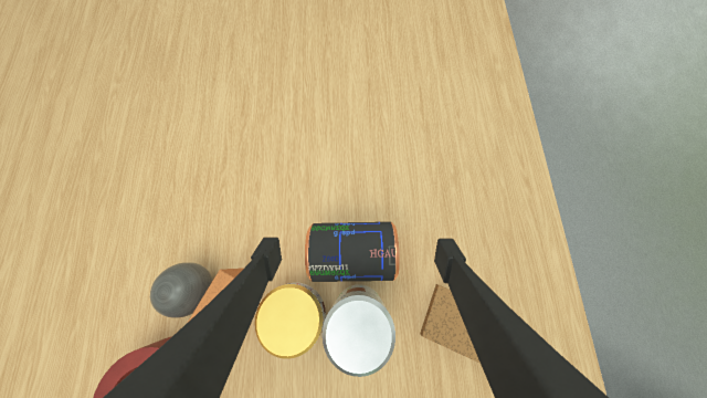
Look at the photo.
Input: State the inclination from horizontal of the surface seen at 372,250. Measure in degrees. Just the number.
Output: 2
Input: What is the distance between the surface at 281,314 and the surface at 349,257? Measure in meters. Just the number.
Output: 0.12
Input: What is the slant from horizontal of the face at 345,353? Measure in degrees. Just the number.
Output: 0
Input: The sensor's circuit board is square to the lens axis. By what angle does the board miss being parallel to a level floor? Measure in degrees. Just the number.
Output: 15
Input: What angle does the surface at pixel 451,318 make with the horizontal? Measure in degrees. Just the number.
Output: 0
